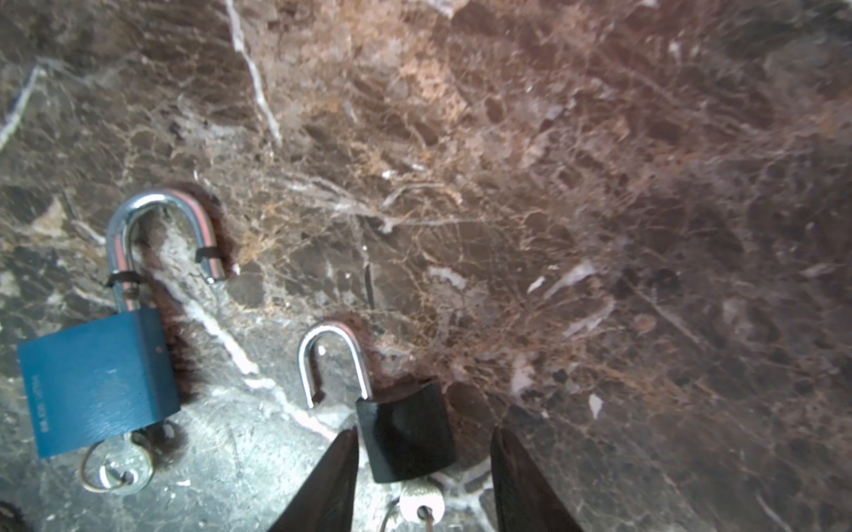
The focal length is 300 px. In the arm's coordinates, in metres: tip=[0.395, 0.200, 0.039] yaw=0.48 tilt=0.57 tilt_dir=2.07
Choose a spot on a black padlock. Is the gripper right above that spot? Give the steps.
Black padlock: pixel (406, 430)
Going straight down, the gripper lands at: (419, 431)
Offset right in the image ≈ -0.004 m
Offset up in the image ≈ 0.000 m
Image right, in the arm's axes = (cos(yaw), sin(yaw)) = (cos(0.48), sin(0.48)) = (0.887, 0.462)
Image up, in the arm's axes = (-sin(yaw), cos(yaw)) = (-0.462, 0.887)
Move = offset right × image right + offset up × image up = -0.004 × (0.887, 0.462) + 0.000 × (-0.462, 0.887) = (-0.004, -0.002) m
Target = tip + move = (0.395, 0.200) + (-0.004, -0.002) = (0.391, 0.198) m
Distance to move = √((-0.004)² + (-0.002)²) = 0.004 m
Lined up (within 0.02 m)? 0.004 < 0.02, so yes
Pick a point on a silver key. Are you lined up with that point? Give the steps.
Silver key: pixel (421, 504)
Going straight down, the gripper lands at: (419, 431)
Offset right in the image ≈ 0.000 m
Offset up in the image ≈ -0.030 m
Image right, in the arm's axes = (cos(yaw), sin(yaw)) = (cos(0.48), sin(0.48)) = (0.887, 0.462)
Image up, in the arm's axes = (-sin(yaw), cos(yaw)) = (-0.462, 0.887)
Move = offset right × image right + offset up × image up = 0.000 × (0.887, 0.462) + (-0.030) × (-0.462, 0.887) = (0.014, -0.027) m
Target = tip + move = (0.395, 0.200) + (0.014, -0.027) = (0.409, 0.173) m
Distance to move = √(0.014² + (-0.027)²) = 0.030 m
Lined up (within 0.02 m)? 0.030 ≥ 0.02, so no
